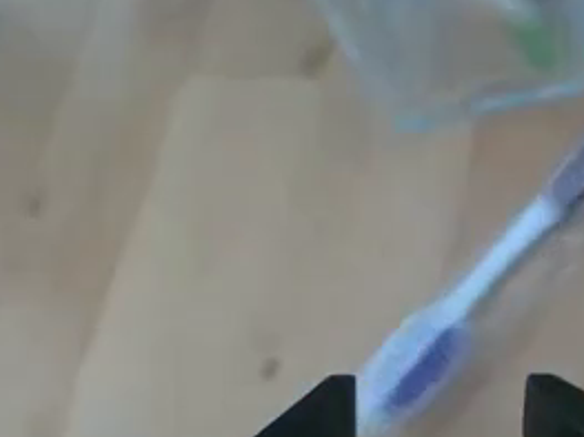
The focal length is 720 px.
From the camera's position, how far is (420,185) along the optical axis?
0.182 metres

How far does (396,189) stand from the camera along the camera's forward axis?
184 mm

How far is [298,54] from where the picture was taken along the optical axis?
21.7 cm

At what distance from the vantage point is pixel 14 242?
23.3 centimetres

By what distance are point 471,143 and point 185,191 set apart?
3.29 inches

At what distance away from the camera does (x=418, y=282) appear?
0.563 feet

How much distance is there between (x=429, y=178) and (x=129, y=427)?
0.101m

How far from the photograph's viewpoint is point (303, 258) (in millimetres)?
188

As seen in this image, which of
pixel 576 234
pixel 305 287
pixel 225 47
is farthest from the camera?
pixel 225 47

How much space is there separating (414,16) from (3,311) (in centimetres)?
14.7

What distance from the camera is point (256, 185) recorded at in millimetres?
204

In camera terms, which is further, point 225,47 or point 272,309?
point 225,47

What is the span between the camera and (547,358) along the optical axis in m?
0.152

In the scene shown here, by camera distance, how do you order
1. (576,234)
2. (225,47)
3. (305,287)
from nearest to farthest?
(576,234)
(305,287)
(225,47)

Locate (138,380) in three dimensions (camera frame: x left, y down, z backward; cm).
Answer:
(4.0, 4.3, -19.4)

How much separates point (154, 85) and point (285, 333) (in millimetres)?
99

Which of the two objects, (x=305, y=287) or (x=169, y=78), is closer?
(x=305, y=287)

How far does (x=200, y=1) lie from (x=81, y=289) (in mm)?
100

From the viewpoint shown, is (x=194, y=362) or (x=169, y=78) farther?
(x=169, y=78)

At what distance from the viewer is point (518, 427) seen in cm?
14.9

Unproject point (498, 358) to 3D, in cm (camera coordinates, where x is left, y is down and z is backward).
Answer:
(-4.7, 3.2, -15.7)

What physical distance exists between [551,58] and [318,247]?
7.7 cm

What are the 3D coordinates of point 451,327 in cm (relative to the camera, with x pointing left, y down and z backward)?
(-3.8, 2.5, -16.4)
